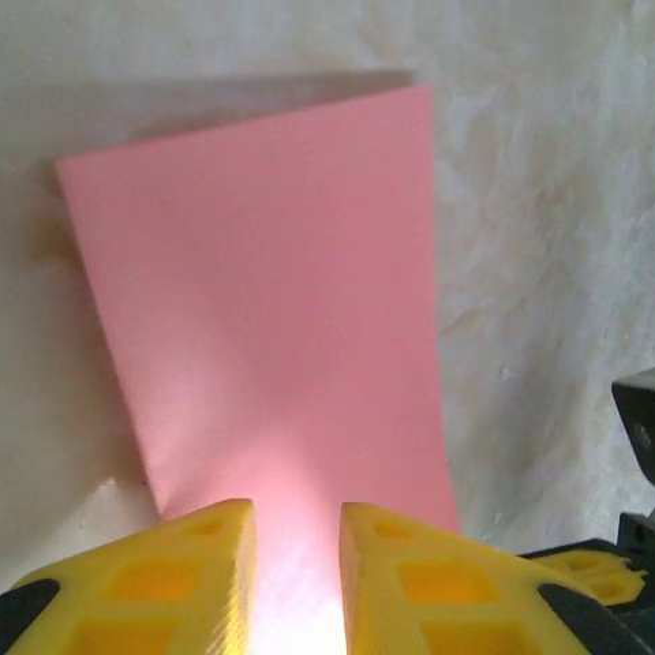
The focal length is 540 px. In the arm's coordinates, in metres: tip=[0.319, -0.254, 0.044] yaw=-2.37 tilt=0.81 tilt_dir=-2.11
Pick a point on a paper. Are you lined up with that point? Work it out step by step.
Paper: pixel (258, 251)
Where the gripper would land if it went straight down: (202, 469)
Error right in the image ≈ 0.016 m
Error up in the image ≈ 0.045 m
Image right, in the arm's axes = (cos(yaw), sin(yaw)) = (cos(-2.37), sin(-2.37)) = (-0.717, -0.697)
Image up, in the arm's axes = (-sin(yaw), cos(yaw)) = (0.697, -0.717)
Move = error right × image right + error up × image up = 0.016 × (-0.717, -0.697) + 0.045 × (0.697, -0.717) = (0.020, -0.043) m
New position = tip + move = (0.319, -0.254) + (0.020, -0.043) = (0.339, -0.297) m
Length of the move = √(0.020² + (-0.043)²) = 0.047 m
Lined up (within 0.02 m)? 0.047 ≥ 0.02, so no
